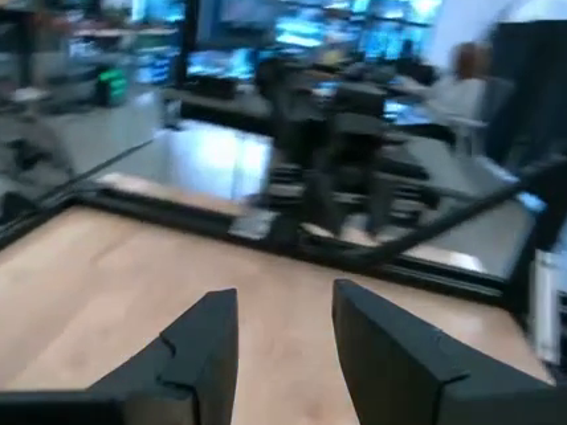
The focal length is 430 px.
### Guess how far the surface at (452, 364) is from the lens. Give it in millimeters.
Around 66 mm.

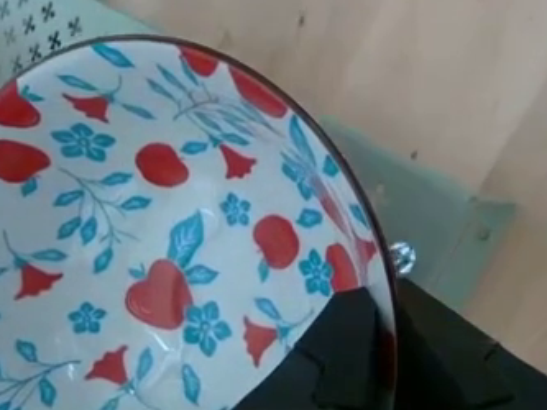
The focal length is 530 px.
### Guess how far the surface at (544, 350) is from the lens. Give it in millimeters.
Around 238 mm.

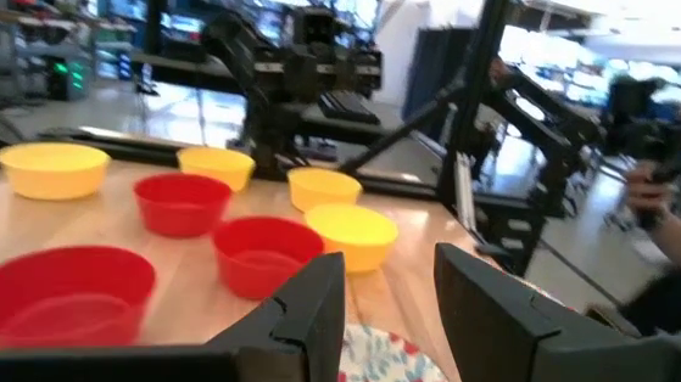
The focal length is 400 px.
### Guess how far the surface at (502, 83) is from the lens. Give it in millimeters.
Around 825 mm.

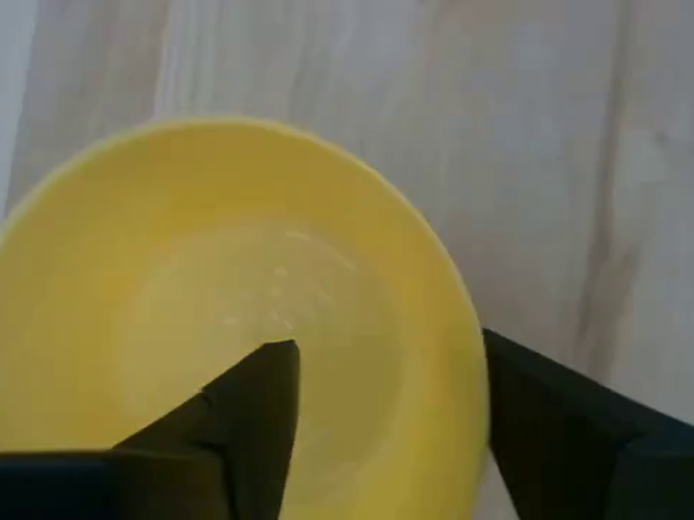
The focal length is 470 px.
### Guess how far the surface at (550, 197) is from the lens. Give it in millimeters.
Around 136 mm.

